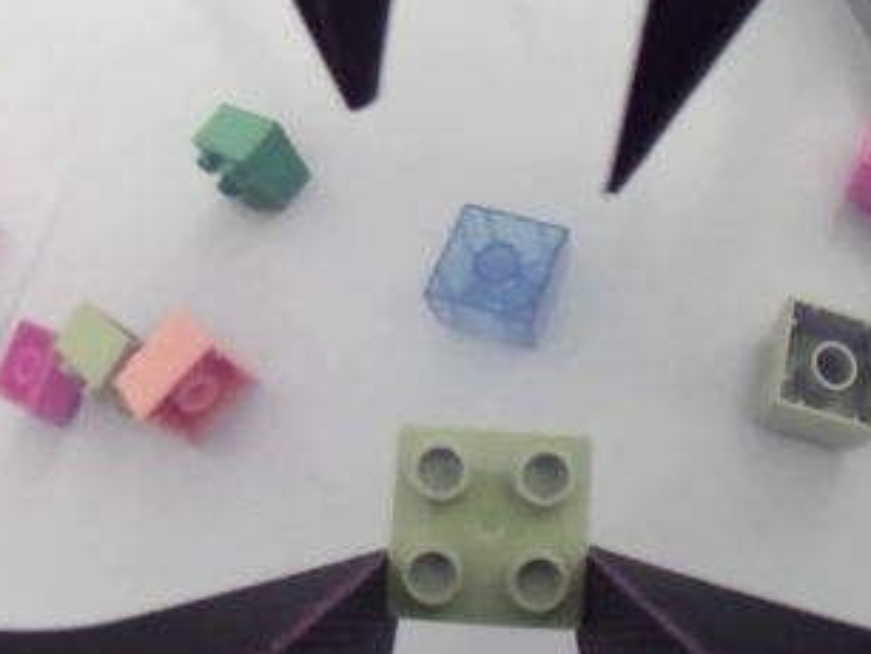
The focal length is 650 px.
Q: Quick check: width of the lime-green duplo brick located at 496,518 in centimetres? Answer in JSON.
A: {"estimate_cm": 3.0}
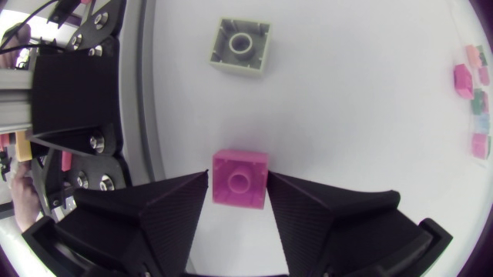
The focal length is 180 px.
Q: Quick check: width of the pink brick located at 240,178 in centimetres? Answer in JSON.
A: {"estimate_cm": 3.7}
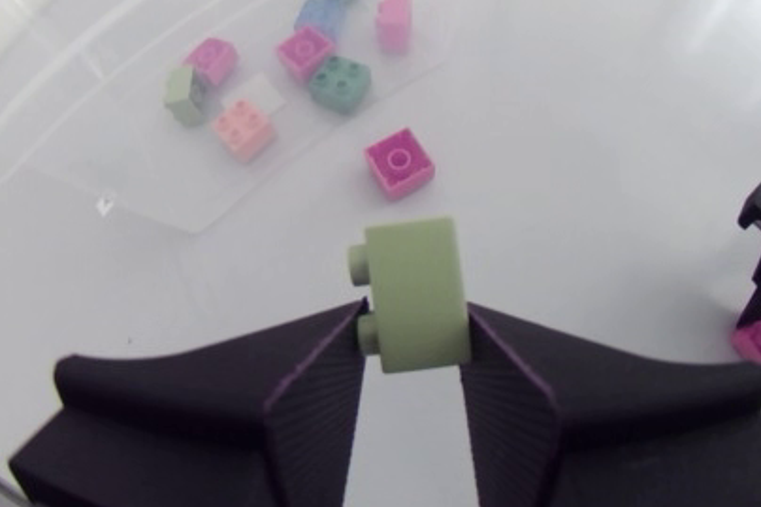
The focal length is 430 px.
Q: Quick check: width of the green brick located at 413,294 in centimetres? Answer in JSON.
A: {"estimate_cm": 2.0}
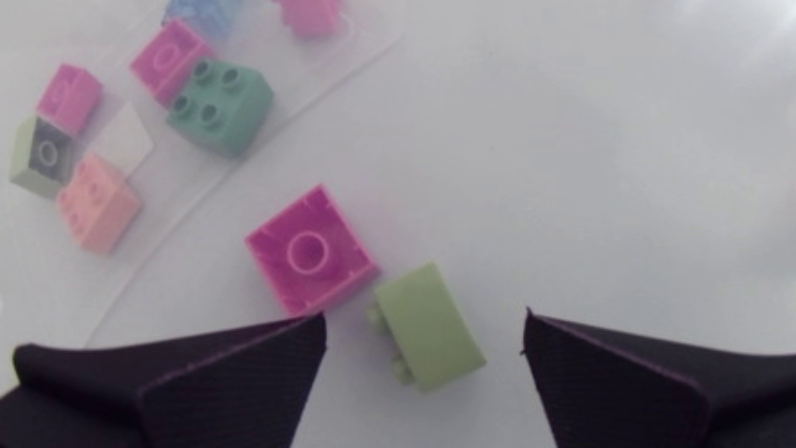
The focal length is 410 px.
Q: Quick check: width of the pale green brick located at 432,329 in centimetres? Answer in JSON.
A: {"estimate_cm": 1.9}
